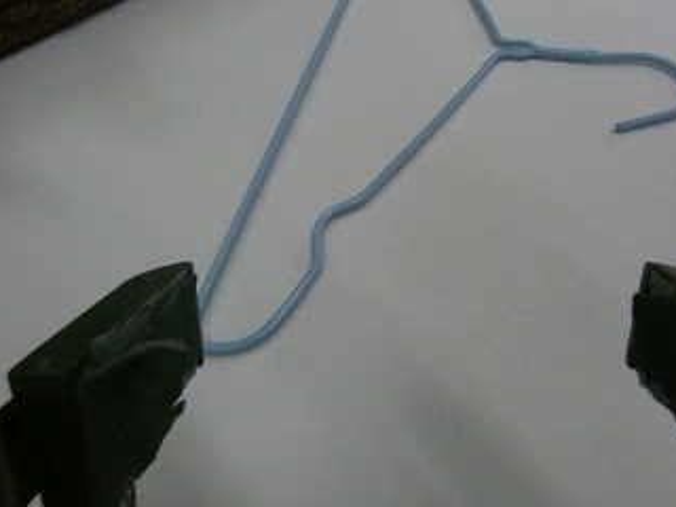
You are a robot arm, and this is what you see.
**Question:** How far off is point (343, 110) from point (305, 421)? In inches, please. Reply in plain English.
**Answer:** roughly 6.0 in

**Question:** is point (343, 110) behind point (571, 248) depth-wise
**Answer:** yes

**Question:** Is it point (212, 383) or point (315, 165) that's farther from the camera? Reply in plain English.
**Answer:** Point (315, 165), I'd say.

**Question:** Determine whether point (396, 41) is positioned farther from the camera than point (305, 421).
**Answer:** yes

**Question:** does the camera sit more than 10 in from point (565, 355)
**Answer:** no

